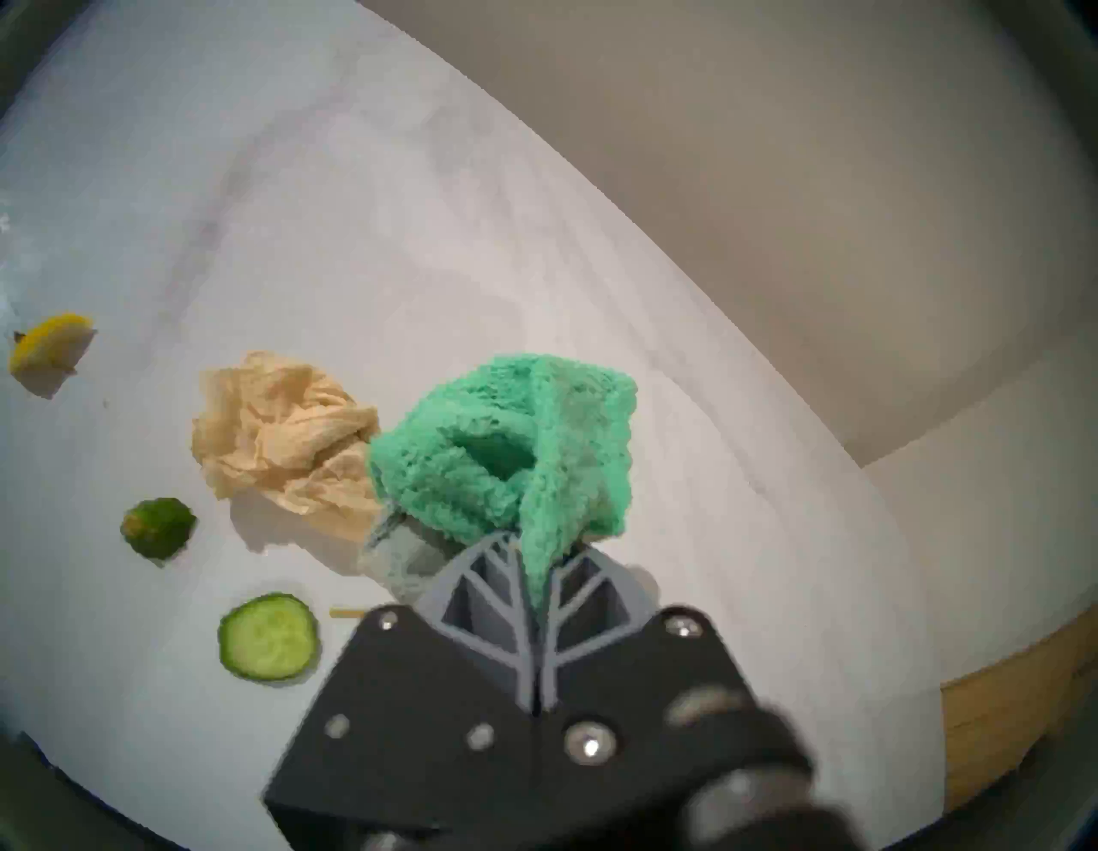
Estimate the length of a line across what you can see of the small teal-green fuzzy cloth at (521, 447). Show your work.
Real span ≈ 6.3 cm
Edge pixels: (435, 387), (623, 520)
Apparent span = sqrt((623 - 435)^2 + (520 - 387)^2) = 230 px
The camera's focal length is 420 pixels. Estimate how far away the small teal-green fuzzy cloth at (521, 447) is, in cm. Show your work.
Depth = focal length * real span / apparent span = 420 * 6.3 / 230 = 11.5 cm
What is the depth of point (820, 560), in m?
0.404
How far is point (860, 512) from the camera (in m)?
0.587
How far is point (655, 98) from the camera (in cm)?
64.1
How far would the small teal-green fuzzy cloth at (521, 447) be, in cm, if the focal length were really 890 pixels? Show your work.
Depth = focal length * real span / apparent span = 890 * 6.3 / 230 = 24.4 cm
